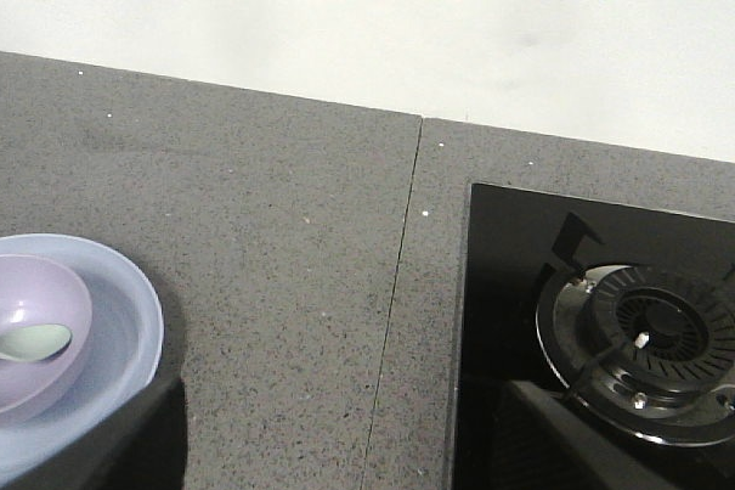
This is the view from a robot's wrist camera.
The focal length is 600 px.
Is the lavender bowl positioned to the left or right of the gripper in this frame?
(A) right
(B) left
(B)
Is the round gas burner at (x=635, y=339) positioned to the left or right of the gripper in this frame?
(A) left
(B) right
(B)
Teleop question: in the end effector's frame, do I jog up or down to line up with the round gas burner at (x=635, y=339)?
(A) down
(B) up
(A)
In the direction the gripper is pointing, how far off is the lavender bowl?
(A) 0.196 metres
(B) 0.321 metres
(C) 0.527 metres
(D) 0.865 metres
(B)
